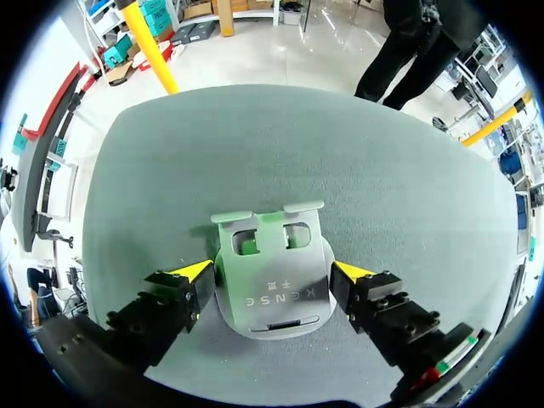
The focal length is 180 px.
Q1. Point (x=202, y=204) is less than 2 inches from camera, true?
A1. no

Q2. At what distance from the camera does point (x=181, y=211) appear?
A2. About 4.6 inches from the camera.

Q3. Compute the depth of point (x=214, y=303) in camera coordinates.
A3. Roughly 4.2 inches.

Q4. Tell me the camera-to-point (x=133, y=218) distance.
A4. Roughly 4.5 inches from the viewpoint.

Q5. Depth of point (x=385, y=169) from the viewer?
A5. Depth: 5.1 inches.

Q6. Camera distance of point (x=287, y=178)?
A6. 4.9 inches or so.

